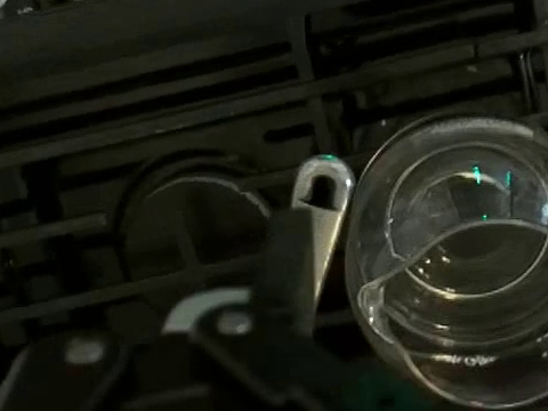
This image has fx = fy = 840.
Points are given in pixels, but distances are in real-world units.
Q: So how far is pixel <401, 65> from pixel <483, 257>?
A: 136 millimeters.
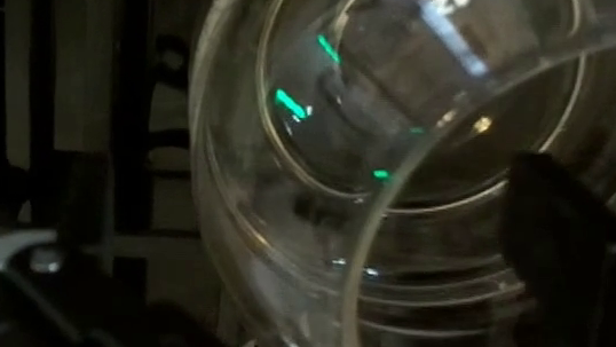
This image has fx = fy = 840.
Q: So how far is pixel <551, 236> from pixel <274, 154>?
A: 74 millimeters.
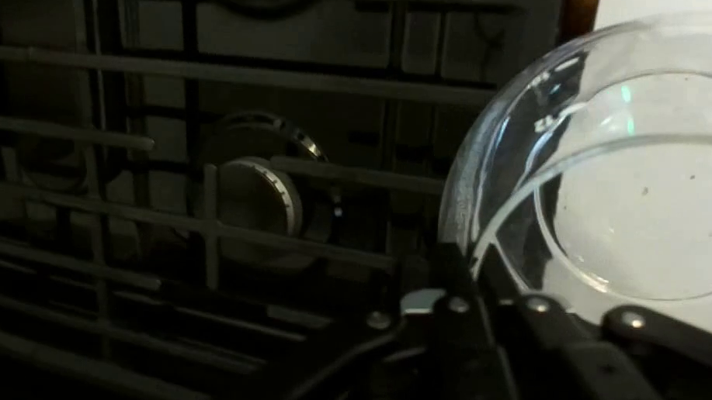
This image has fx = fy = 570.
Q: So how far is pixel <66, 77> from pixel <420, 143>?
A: 276 millimeters.
